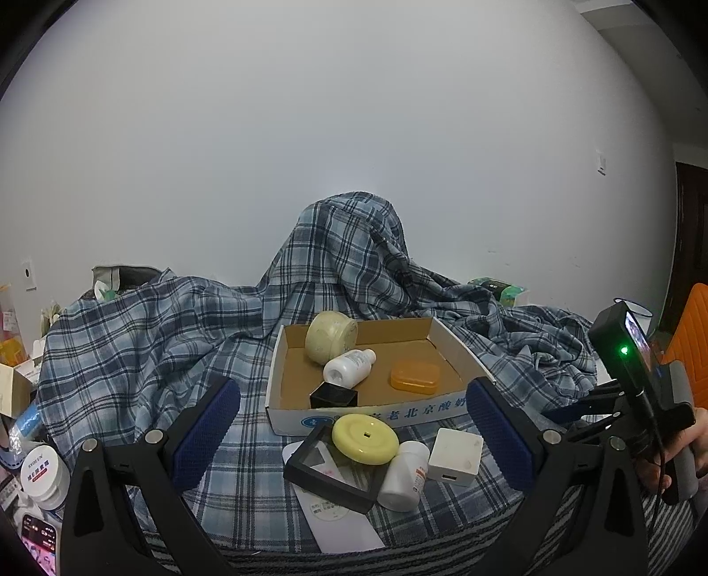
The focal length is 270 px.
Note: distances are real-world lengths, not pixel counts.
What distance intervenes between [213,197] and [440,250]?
53.2 centimetres

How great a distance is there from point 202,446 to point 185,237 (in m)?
0.54

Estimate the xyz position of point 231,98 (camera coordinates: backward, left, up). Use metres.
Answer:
(-0.406, 0.251, 0.413)

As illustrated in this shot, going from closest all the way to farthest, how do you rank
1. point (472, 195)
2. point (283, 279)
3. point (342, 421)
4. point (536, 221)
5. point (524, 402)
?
point (342, 421), point (524, 402), point (283, 279), point (472, 195), point (536, 221)

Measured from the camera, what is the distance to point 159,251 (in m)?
0.47

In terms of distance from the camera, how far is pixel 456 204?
60.5cm

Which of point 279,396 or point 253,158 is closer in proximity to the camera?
point 279,396

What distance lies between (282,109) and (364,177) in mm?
231

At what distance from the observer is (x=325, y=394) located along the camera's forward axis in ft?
0.86

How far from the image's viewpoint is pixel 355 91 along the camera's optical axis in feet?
1.51

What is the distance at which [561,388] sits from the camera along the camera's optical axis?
0.28 meters

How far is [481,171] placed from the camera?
0.59 m

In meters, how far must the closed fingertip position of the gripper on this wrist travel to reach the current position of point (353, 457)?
0.10

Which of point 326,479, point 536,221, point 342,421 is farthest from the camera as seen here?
point 536,221

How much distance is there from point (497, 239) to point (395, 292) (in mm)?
407

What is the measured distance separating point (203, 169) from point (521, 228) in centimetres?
83.5

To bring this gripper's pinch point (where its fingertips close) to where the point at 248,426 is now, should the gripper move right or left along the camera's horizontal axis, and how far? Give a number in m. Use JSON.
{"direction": "left", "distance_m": 0.109}

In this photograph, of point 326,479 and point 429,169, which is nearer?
point 326,479

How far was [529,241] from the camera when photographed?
2.292 feet

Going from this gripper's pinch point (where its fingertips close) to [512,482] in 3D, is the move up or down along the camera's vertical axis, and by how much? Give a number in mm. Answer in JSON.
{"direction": "down", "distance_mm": 22}

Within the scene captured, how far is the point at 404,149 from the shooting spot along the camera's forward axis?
20.94 inches

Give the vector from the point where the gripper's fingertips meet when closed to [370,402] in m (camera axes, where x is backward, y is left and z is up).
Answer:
(-0.164, -0.019, -0.084)

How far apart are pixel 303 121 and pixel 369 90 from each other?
16.5 centimetres

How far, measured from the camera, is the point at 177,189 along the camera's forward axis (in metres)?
0.45

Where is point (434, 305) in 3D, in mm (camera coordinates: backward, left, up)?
(-481, -147, -12)

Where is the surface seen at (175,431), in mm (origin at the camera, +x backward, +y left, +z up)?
(-65, 56, -42)

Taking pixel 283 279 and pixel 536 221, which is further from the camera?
pixel 536 221
